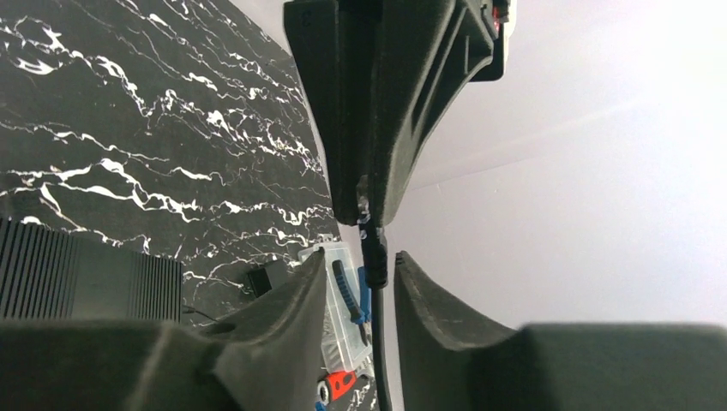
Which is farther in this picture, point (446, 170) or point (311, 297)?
point (446, 170)

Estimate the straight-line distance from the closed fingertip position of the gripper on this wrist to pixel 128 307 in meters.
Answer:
0.216

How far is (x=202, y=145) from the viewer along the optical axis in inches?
17.76

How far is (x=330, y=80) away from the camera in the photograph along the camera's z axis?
4.86 inches

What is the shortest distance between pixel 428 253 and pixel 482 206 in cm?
14.4

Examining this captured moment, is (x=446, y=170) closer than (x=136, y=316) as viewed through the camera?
No

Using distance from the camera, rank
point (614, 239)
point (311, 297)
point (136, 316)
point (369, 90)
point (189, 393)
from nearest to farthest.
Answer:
point (189, 393) < point (311, 297) < point (369, 90) < point (136, 316) < point (614, 239)

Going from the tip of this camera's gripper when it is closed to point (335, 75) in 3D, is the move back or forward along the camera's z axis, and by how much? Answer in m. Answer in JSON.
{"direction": "back", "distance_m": 0.027}

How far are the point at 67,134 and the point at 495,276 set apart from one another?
68.2cm

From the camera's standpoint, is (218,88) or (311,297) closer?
(311,297)

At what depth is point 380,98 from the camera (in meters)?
0.117

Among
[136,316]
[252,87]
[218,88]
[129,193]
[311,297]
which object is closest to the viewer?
[311,297]

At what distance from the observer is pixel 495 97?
2.417 ft

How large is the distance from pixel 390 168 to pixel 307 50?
4.9cm

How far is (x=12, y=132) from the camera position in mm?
257

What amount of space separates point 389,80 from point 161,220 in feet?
1.044

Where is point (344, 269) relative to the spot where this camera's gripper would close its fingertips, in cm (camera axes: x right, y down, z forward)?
(-3.3, 8.5, 49.4)

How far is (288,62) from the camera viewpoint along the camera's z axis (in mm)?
825

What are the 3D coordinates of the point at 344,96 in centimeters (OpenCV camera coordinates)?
(-0.7, -3.8, 12.3)

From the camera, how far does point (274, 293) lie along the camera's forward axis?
3.83 inches

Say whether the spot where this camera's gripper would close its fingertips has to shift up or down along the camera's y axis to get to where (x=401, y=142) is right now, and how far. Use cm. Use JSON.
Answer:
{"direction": "up", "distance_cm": 4.2}

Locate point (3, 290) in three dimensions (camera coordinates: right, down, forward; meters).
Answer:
(-0.199, 0.045, 0.203)

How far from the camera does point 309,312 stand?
0.087 metres

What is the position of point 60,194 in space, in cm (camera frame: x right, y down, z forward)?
(-22.6, -1.1, 27.3)

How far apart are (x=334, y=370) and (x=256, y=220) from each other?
0.843ft

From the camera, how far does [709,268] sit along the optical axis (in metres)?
0.622

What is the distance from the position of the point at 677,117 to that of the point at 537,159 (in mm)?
237
